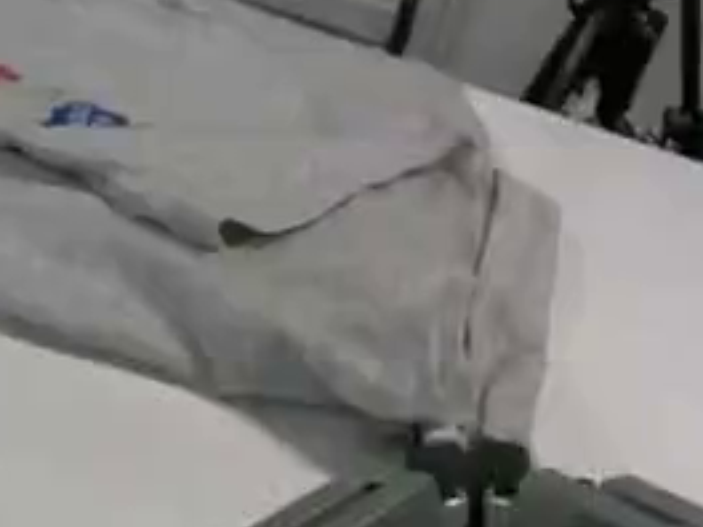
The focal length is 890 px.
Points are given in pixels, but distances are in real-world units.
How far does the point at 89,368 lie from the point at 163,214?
0.277 ft

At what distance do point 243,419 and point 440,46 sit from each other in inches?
47.30

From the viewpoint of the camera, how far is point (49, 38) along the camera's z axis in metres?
0.472

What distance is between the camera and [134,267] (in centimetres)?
30.9

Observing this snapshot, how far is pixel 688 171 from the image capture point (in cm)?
55.5

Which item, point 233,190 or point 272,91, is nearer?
point 233,190

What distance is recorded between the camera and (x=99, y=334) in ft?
0.900

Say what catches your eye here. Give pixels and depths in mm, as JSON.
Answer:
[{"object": "shirt", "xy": [115, 169], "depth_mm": 347}]

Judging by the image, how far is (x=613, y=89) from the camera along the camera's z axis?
3.145 ft

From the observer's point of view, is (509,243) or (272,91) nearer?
(509,243)

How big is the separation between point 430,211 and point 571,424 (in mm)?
132

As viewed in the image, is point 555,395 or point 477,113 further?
point 477,113

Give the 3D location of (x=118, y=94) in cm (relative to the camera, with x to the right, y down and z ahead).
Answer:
(-10.9, -8.0, 43.3)

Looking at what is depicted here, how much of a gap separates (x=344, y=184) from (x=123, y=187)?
0.096 m

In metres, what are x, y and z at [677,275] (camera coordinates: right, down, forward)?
(0.159, 0.006, 0.416)

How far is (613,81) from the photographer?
0.954 meters

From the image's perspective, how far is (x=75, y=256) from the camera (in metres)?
0.308

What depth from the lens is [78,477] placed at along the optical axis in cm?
22.6
